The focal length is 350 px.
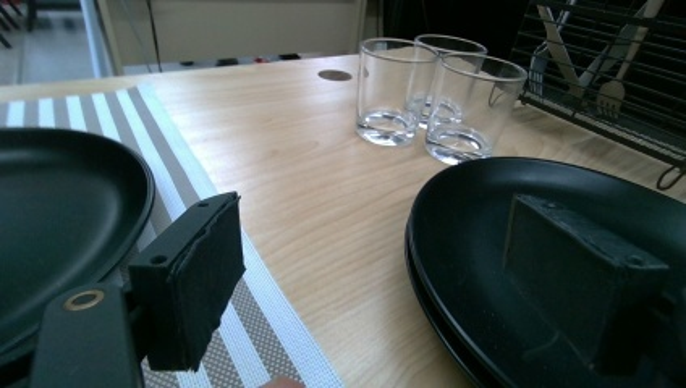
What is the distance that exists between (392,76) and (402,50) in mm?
64

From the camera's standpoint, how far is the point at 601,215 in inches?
9.70

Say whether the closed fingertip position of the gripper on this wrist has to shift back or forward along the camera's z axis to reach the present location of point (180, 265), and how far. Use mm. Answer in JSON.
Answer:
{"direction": "back", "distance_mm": 47}

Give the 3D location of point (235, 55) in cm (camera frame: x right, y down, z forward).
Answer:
(-49.1, -63.6, 160.7)

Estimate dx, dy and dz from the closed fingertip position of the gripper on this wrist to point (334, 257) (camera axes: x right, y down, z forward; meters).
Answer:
(-0.015, 0.032, 0.103)

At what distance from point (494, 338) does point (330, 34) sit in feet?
6.28

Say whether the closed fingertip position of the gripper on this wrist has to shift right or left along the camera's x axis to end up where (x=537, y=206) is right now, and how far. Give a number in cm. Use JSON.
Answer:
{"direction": "right", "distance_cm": 4.0}

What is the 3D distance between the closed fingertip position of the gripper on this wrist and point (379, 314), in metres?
0.09

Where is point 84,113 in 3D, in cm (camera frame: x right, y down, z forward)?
(-24.9, -7.8, 33.7)

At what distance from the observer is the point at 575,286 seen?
74 millimetres

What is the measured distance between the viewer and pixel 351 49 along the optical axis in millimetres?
1964

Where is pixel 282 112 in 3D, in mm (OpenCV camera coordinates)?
(-66, -89, 385)

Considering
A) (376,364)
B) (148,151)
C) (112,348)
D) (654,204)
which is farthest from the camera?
(148,151)

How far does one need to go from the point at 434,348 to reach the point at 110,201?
21.3 centimetres

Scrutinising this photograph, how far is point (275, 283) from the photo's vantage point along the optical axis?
196mm

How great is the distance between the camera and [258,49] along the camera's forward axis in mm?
1655

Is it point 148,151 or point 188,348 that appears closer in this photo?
point 188,348

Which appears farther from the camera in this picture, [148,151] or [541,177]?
[148,151]

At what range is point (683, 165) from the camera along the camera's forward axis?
30.5 centimetres

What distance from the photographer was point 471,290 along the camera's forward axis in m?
0.18

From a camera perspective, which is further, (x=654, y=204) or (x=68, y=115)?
(x=68, y=115)

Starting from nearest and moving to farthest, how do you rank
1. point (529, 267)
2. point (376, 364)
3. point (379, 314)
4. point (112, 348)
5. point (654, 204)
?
point (112, 348) → point (529, 267) → point (376, 364) → point (379, 314) → point (654, 204)

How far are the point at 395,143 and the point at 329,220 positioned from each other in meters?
0.13

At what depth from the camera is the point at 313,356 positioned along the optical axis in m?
0.16

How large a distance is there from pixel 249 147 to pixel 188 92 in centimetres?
14.9

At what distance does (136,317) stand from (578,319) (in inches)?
3.43

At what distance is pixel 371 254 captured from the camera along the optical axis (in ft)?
0.73
